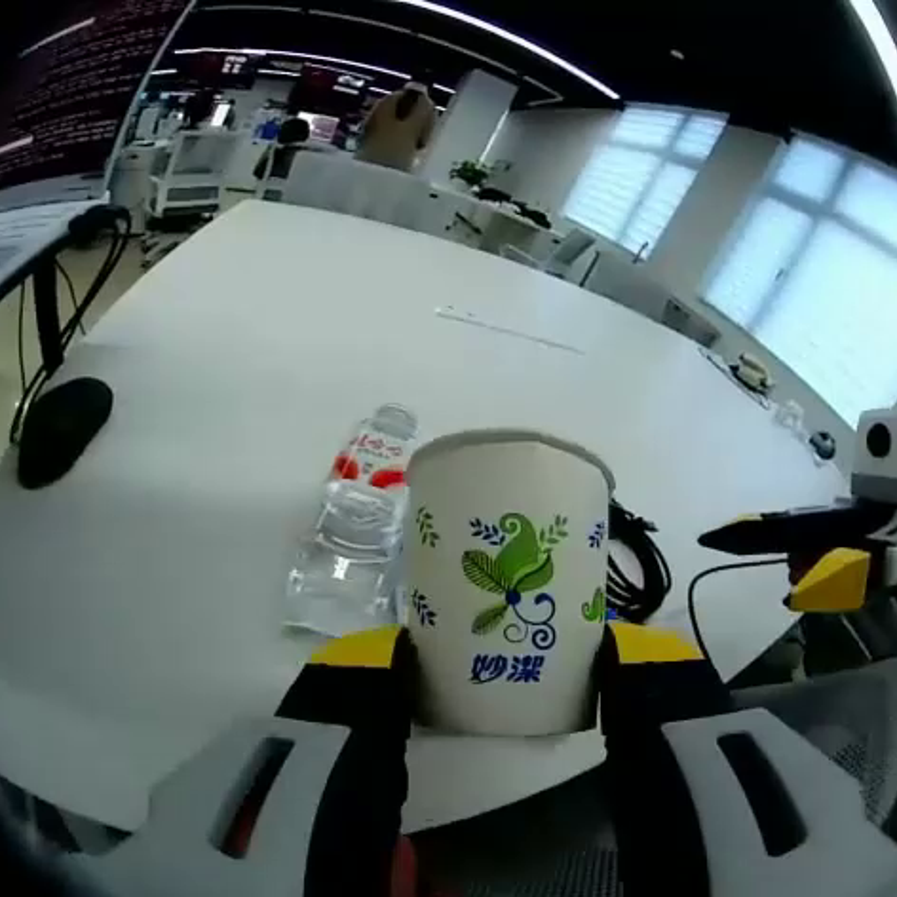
The physical width of the paper cup at x=508, y=504 comes out to 5 centimetres.
